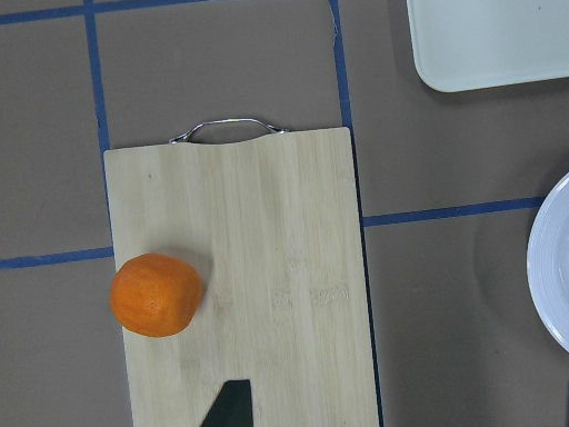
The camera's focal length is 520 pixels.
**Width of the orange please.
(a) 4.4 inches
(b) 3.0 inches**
(b) 3.0 inches

